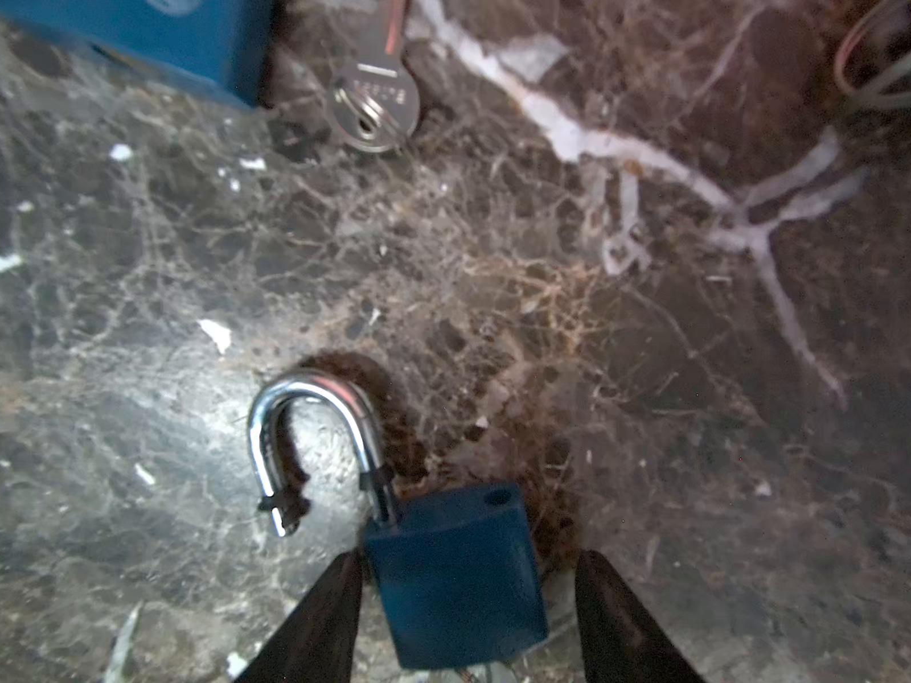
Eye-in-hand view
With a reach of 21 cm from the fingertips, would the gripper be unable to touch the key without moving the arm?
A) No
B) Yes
A
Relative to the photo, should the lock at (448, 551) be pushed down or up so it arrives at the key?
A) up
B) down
A
